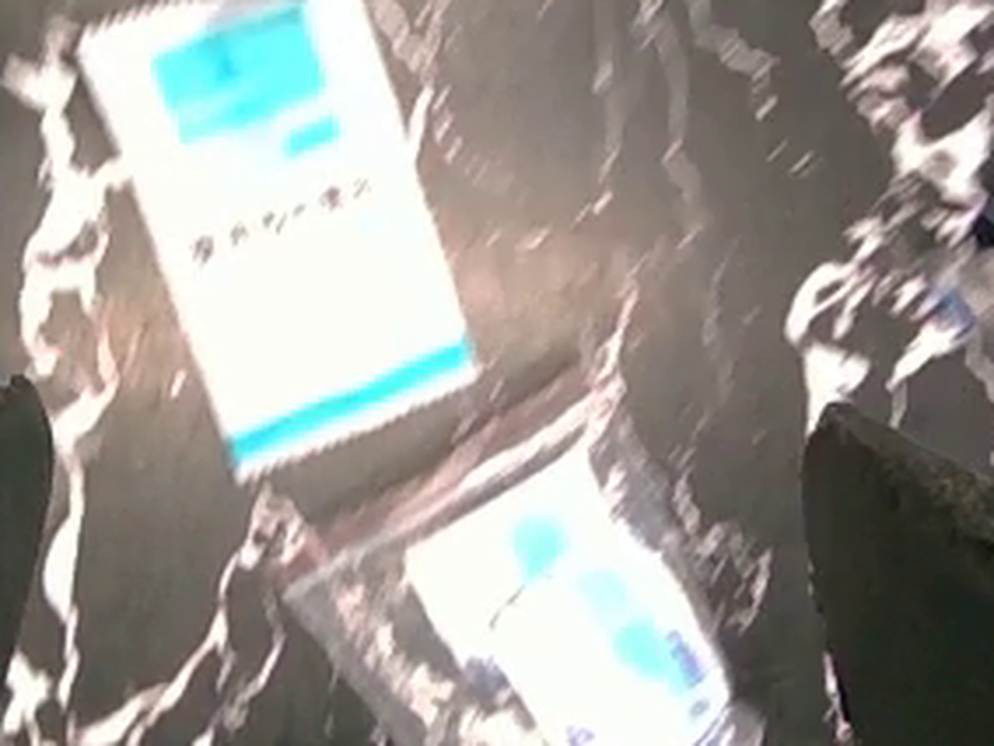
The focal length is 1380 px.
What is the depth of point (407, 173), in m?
0.304
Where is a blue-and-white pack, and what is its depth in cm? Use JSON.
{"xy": [253, 113], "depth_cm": 28.8}
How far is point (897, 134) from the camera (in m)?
0.346
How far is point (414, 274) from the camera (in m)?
0.310
